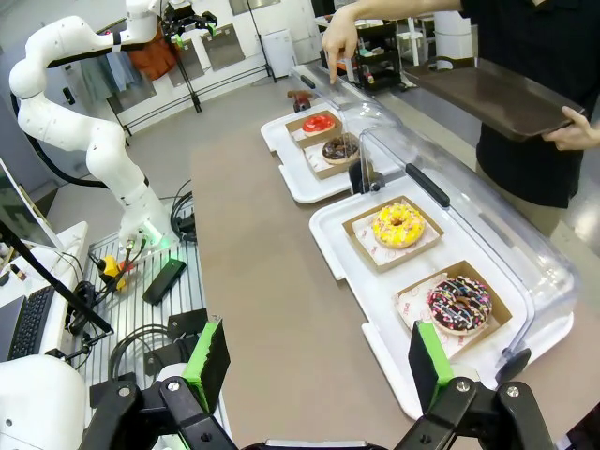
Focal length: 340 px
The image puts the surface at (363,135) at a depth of 22.2 in.
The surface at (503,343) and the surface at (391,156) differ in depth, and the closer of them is the surface at (503,343).
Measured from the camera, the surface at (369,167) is 25.4 in away.
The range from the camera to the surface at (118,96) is 135.2 in.
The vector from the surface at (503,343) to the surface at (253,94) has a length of 145.8 in.
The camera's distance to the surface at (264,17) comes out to 134.8 in.
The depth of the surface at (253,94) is 140.9 in.
